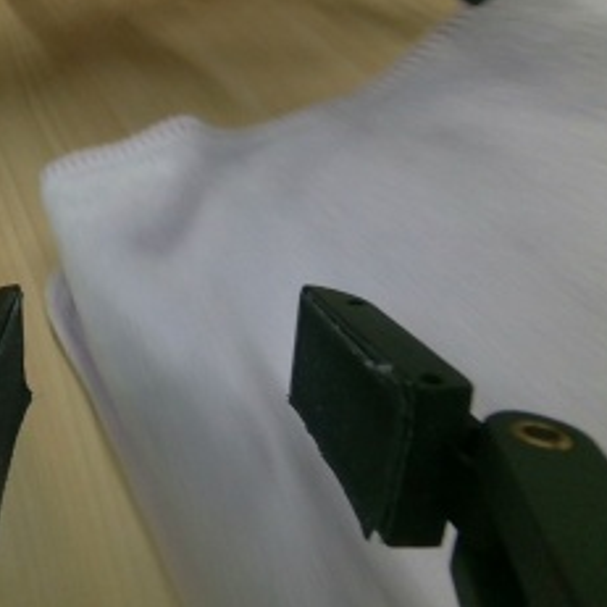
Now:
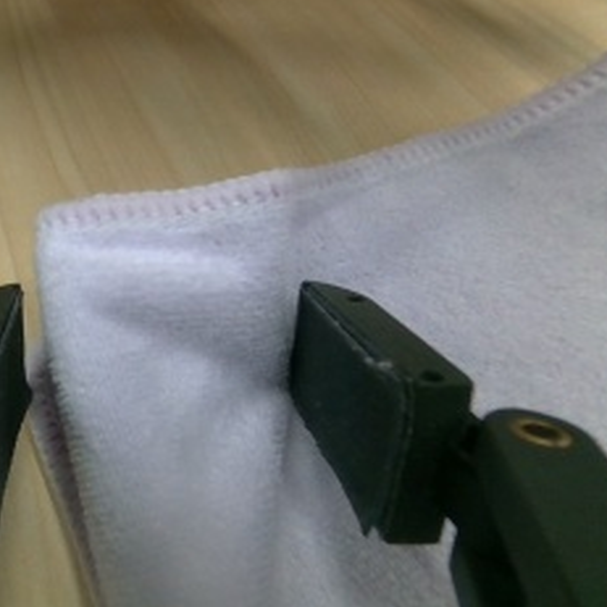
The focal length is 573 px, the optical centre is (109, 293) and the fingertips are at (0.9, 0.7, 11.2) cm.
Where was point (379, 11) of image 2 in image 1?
[293, 17]
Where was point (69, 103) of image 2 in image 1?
[65, 121]
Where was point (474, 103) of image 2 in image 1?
[361, 74]
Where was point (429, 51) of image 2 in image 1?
[329, 41]
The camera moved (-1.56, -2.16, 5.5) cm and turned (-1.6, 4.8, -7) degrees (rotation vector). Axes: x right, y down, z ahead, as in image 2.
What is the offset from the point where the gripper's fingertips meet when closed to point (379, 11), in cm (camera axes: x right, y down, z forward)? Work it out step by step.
Match in image 1: (293, 17)
Lens distortion: small
Corrected for the turn = (293, 17) rotated by (1.6, -4.8, 7) degrees = (276, 26)
Shift in x = 276 − 379 = -103 px
Pixels from centre = 276 − 109 = 167 px
Depth = (focal length × move right − pixels from centre × move ahead) ÷ shift = (573 × (-1.56) − 167 × 5.5) ÷ (-103) = (-893.88 − 918.5) ÷ (-103) = -1812.38 ÷ (-103) = 17.6 cm
Right of the camera = (x − centre x) × depth ÷ focal length = (379 − 109) × 17.6 ÷ 573 = 8.3 cm
Down from the camera = (y − centre y) × depth ÷ focal length = (11 − 293) × 17.6 ÷ 573 = -8.7 cm
From the fingertips = (right, down, depth) − fingertips = (8.3, -8.7, 17.6) − (0.9, 0.7, 11.2) = (7.4, -9.4, 6.4) cm
Between the fingers? no
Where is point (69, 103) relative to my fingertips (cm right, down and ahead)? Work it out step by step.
Match in image 1: (65, 121)
Lens distortion: small
Corrected for the turn = (65, 121) rotated by (1.6, -4.8, 7) degrees = (39, 95)
Shift in x = 39 − 69 = -30 px
Pixels from centre = 39 − 109 = -70 px
Depth = (focal length × move right − pixels from centre × move ahead) ÷ shift = (573 × (-1.56) − (-70) × 5.5) ÷ (-30) = (-893.88 − (-385)) ÷ (-30) = -508.88 ÷ (-30) = 17.0 cm
Right of the camera = (x − centre x) × depth ÷ focal length = (69 − 109) × 17.0 ÷ 573 = -1.2 cm
Down from the camera = (y − centre y) × depth ÷ focal length = (103 − 293) × 17.0 ÷ 573 = -5.6 cm
From the fingertips = (right, down, depth) − fingertips = (-1.2, -5.6, 17.0) − (0.9, 0.7, 11.2) = (-2.1, -6.3, 5.8) cm
Between the fingers? no
